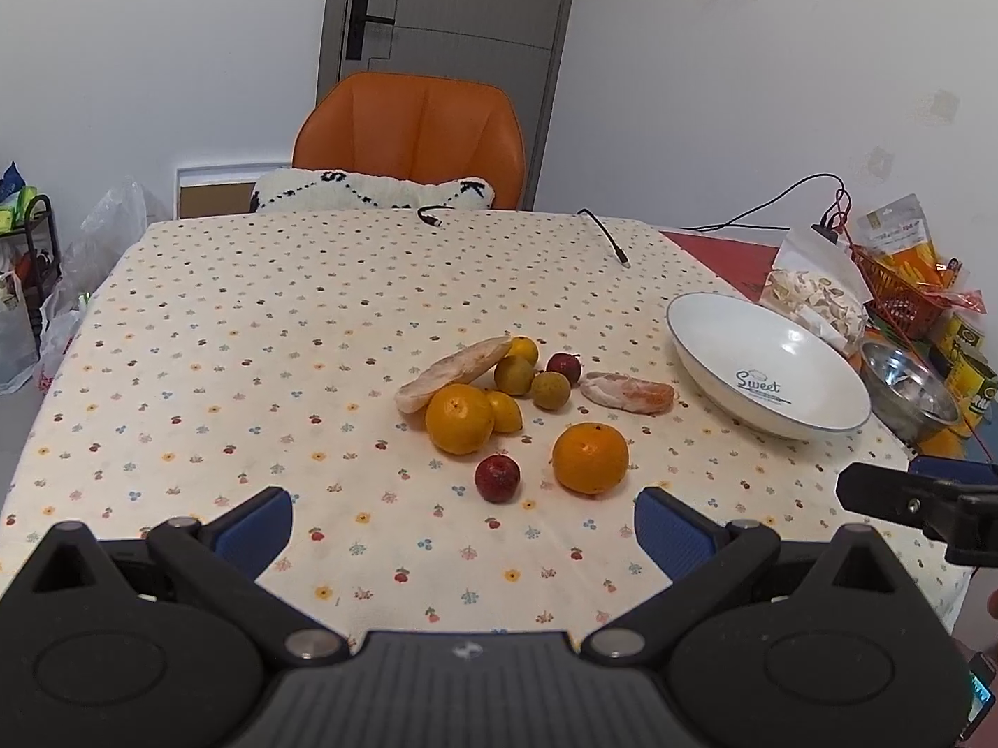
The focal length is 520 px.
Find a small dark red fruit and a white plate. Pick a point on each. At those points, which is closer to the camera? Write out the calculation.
Small dark red fruit: pixel (497, 476), depth: about 26.6 cm
White plate: pixel (760, 366), depth: about 43.1 cm
Compare the depths: 26.6 < 43.1
Answer: small dark red fruit
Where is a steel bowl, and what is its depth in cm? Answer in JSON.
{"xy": [900, 410], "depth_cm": 35.8}
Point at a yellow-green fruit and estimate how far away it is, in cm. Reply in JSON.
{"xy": [512, 372], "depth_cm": 34.2}
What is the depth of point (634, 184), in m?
1.45
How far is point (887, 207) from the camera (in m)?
0.68
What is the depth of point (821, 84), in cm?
79.4
